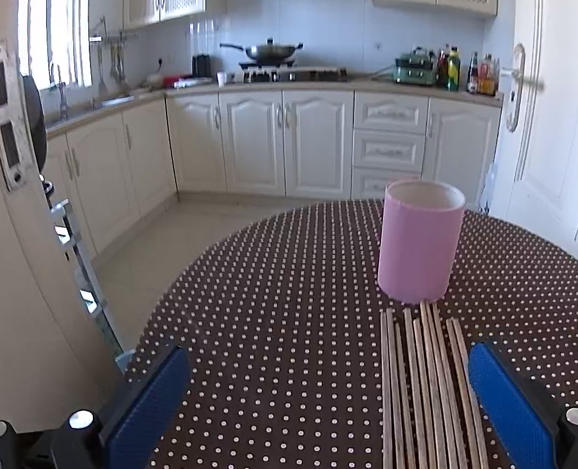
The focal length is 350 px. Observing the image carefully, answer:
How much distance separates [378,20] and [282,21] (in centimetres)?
64.1

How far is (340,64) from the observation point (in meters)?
2.09

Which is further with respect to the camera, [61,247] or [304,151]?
[304,151]

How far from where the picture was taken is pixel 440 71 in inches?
67.45

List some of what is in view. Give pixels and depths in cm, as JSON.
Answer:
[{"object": "pink holder", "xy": [419, 250], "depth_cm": 30.1}]

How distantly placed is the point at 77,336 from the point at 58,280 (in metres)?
0.07

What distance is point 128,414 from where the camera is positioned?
71 mm

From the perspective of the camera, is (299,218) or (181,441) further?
(299,218)

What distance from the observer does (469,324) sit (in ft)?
0.97

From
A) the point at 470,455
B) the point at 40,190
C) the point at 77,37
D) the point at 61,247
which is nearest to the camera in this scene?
the point at 470,455

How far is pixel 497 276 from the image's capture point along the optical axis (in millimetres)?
357

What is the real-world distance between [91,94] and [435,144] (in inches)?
87.53

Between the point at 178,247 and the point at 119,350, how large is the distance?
0.89m

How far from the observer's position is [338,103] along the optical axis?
1754 mm

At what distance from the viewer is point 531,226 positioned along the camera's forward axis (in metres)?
0.68

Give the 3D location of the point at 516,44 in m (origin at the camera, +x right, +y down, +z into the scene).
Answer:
(0.578, -0.518, 0.670)

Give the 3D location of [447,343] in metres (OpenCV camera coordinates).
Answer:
(0.140, 0.098, 0.277)

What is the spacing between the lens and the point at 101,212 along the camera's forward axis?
5.297 ft
